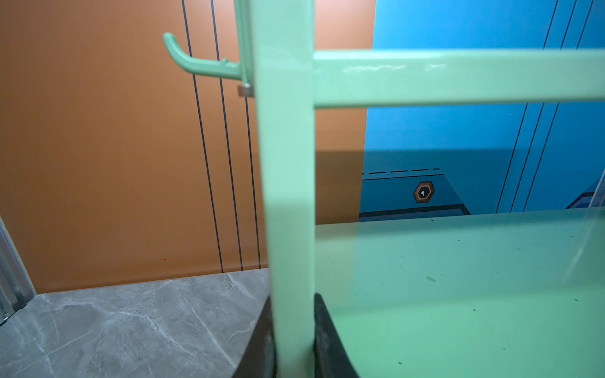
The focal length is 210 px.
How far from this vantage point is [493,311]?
159mm

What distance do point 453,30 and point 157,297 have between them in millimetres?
630

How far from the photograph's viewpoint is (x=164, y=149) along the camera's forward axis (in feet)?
1.114

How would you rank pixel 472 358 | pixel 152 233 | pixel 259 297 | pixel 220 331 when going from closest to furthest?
pixel 472 358, pixel 220 331, pixel 259 297, pixel 152 233

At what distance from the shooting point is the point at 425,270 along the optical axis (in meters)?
0.199

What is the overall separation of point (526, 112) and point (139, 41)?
2.210 feet

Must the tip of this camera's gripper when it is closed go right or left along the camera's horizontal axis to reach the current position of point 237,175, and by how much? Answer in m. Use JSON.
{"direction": "left", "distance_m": 0.099}

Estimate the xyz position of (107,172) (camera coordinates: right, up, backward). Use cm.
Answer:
(-29.9, 1.9, -33.8)

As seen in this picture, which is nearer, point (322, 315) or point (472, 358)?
point (322, 315)

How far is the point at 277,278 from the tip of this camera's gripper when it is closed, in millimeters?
43

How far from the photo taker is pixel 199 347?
0.879 ft

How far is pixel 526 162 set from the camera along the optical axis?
44.3cm

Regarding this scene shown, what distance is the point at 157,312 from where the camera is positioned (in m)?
0.317

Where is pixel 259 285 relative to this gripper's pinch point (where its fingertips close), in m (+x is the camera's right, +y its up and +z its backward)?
(-0.060, -0.108, -0.264)

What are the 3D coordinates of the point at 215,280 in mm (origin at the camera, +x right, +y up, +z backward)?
(-140, -156, -370)

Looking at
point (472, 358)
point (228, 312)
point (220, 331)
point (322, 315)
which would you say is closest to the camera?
point (322, 315)

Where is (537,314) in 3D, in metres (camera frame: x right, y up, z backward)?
(0.180, -0.089, -0.157)

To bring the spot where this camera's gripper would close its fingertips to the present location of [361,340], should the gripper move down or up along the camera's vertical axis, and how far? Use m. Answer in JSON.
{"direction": "down", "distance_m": 0.047}

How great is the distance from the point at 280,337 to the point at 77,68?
419 mm

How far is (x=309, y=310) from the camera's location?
0.064m

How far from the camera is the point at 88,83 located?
0.979 ft

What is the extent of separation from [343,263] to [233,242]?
259 millimetres

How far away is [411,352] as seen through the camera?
0.442 feet

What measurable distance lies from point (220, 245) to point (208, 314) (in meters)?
0.117

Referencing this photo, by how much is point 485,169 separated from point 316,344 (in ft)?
1.757

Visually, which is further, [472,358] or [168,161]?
[168,161]
